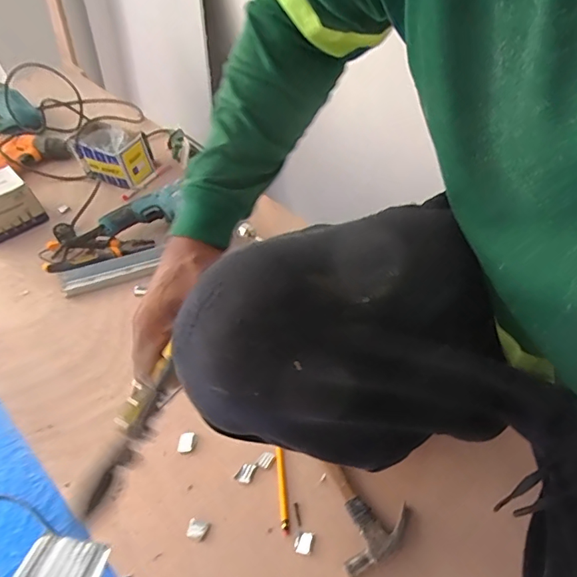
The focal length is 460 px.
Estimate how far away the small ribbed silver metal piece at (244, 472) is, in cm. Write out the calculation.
Opposite edges: (254, 463), (239, 483)
Actual size: about 3.5 cm
Size in pixels = sqrt((254 - 239)^2 + (483 - 463)^2) = 25 px
Depth = focal length * actual size / size in pixels = 460 * 3.5 / 25 = 64.4 cm
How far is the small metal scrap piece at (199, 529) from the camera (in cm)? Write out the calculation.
Opposite edges: (187, 526), (207, 533)
Actual size: about 2.7 cm
Size in pixels = sqrt((207 - 187)^2 + (533 - 526)^2) = 21 px
Depth = focal length * actual size / size in pixels = 460 * 2.7 / 21 = 59.1 cm
